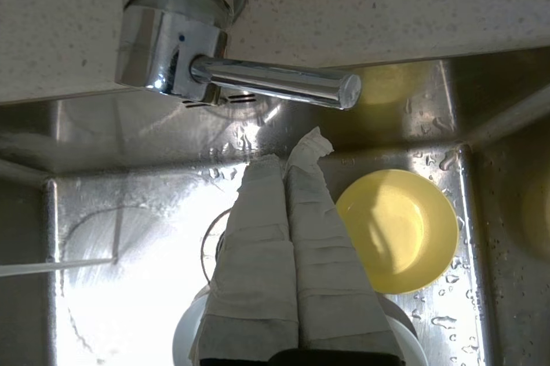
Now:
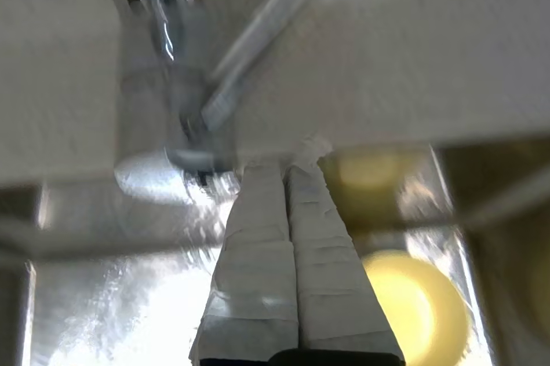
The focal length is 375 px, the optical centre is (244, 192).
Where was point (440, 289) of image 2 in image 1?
[436, 208]
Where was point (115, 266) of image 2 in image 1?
[130, 182]
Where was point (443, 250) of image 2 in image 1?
[442, 168]
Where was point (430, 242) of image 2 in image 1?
[431, 161]
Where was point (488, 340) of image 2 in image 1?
[475, 251]
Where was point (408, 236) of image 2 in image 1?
[410, 155]
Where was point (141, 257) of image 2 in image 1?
[153, 175]
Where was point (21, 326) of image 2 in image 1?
[49, 236]
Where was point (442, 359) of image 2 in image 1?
[431, 268]
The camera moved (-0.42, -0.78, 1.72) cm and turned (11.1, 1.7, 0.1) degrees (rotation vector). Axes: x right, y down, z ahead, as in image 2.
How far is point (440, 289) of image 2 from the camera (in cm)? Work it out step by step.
Same point in image 1: (436, 208)
Lens distortion: small
Without the rotation = (436, 208) rotated by (-11.1, -1.7, -0.1) degrees = (427, 281)
Parallax in x = 427 - 440 = -13 px
Pixels from centre = 427 - 244 = 183 px
Depth = (focal length * move right - pixels from centre * move ahead) / parallax = (375 * (-0.42) - 183 * 1.72) / (-13) = (-157.5 - 314.76) / (-13) = -472.26 / (-13) = 36.3 cm
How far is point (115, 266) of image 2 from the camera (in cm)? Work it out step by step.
Same point in image 1: (130, 182)
Lens distortion: small
Without the rotation = (130, 182) rotated by (-11.1, -1.7, -0.1) degrees = (116, 256)
Parallax in y = 256 - 266 = -10 px
Pixels from centre = 256 - 192 = 64 px
Depth = (focal length * move down - pixels from centre * move ahead) / parallax = (375 * (-0.78) - 64 * 1.72) / (-10) = (-292.5 - 110.08) / (-10) = -402.58 / (-10) = 40.3 cm
